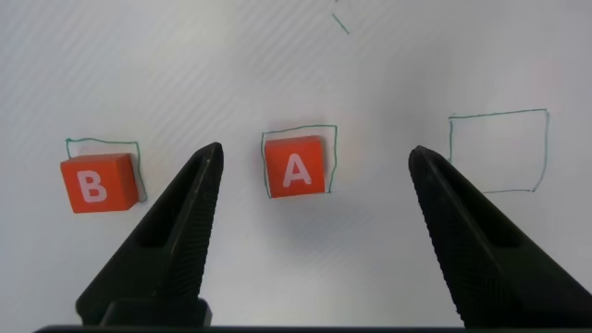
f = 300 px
(1) I'm wondering how far the surface at [16, 227] is from the surface at [390, 262]. Report lengths in inches. Return JSON.
Solution: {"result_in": 9.1}
(2) I'm wondering how far the surface at [474, 203] is from the surface at [270, 268]. Report lengths in inches. Return JSON.
Solution: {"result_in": 5.3}
(3) I'm wondering how far the surface at [117, 132] is from the surface at [143, 150]. Report lengths in inches. Return JSON.
Solution: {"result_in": 0.6}
